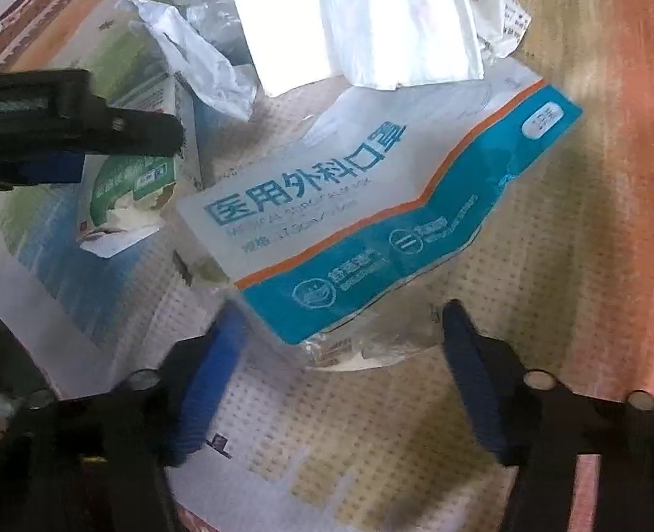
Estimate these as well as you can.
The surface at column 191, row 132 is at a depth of 189 mm.
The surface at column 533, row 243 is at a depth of 135 mm.
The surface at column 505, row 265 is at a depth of 135 mm.
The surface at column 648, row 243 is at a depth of 118 mm.
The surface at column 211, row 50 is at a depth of 165 mm.
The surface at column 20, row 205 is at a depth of 236 mm.
